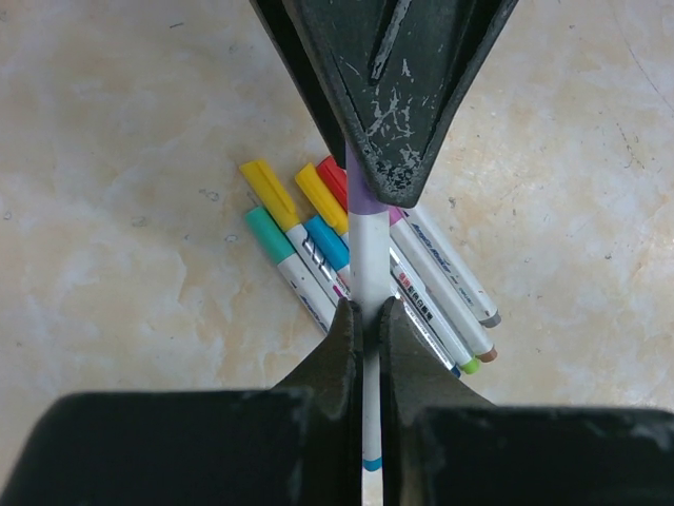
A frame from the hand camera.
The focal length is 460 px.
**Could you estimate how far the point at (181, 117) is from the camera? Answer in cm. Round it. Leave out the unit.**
25

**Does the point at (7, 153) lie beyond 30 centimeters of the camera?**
no

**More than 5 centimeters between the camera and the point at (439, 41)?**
yes

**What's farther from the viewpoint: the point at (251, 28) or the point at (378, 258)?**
point at (251, 28)

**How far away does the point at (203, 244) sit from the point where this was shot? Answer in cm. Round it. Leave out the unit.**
24

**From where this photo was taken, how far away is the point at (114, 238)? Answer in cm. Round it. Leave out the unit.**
24

